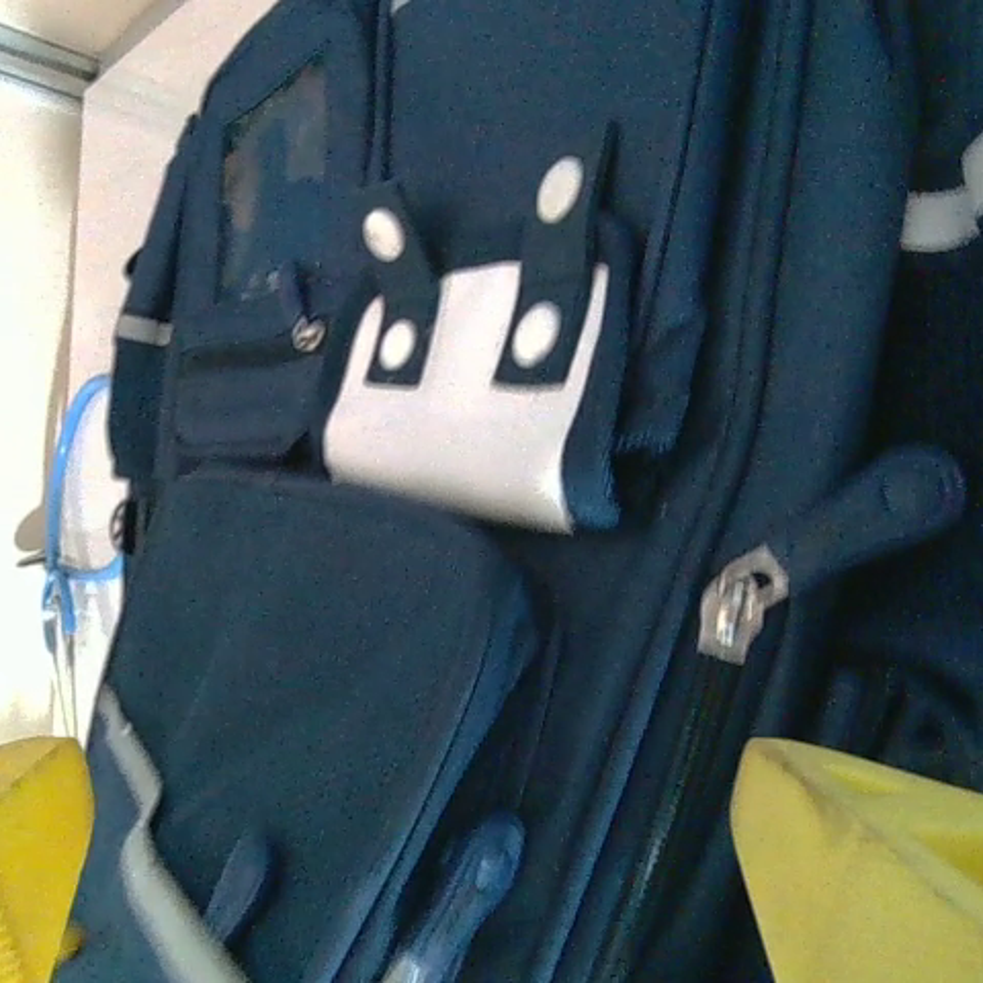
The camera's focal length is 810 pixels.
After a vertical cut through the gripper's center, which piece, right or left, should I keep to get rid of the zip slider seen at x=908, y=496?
Left
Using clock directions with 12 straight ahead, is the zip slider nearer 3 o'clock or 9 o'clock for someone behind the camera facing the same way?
3 o'clock
